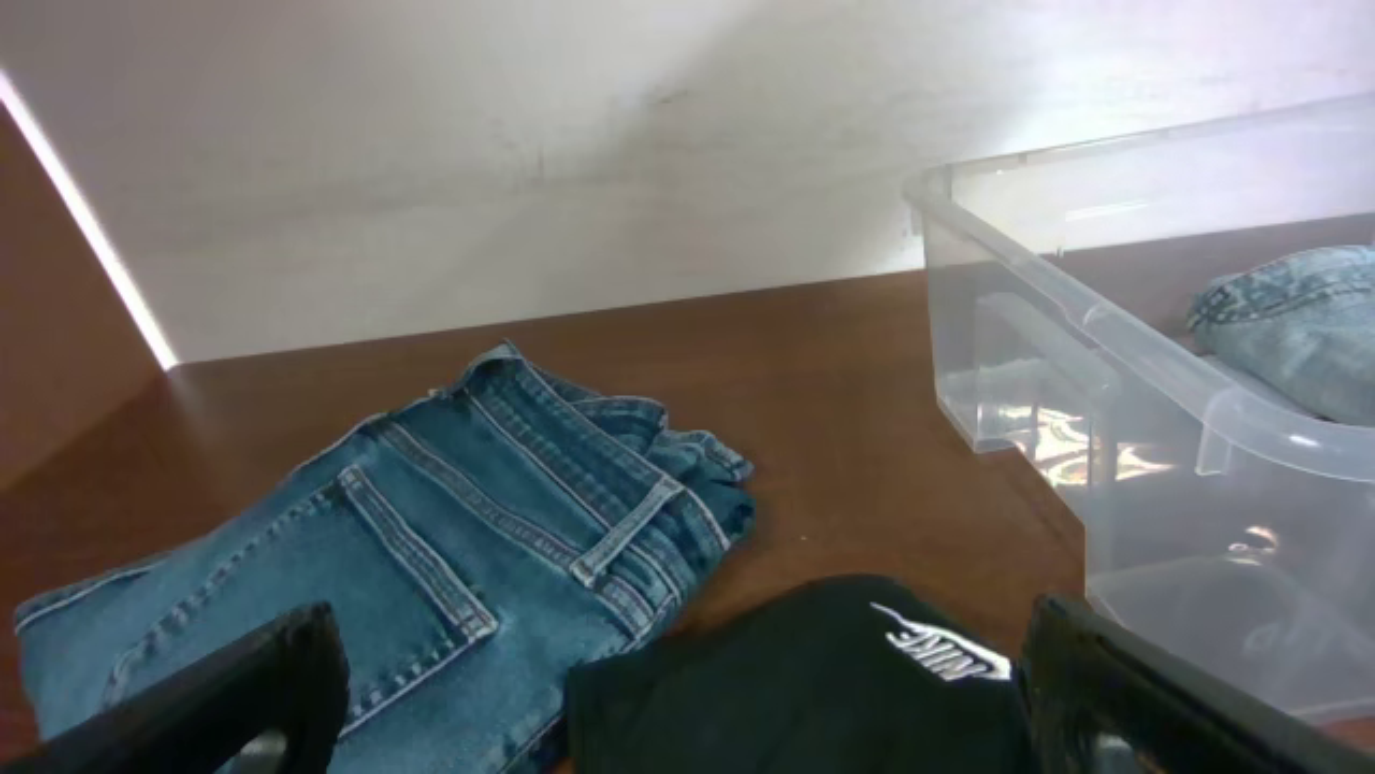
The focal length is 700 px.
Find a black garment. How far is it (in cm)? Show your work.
Location: (800, 691)
Endpoints: (570, 675), (1006, 675)
Span in pixels = 1006 − 570 = 436 px
Physical span ≈ 15.1 cm
Depth = focal length × physical span ÷ span in pixels = 700 × 15.1 ÷ 436 = 24.2 cm
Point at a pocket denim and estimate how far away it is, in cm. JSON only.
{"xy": [508, 527], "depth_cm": 33.2}
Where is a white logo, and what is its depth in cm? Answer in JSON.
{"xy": [957, 658], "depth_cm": 22.0}
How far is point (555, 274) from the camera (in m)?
0.636
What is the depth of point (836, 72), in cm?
54.2
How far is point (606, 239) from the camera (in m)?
0.617
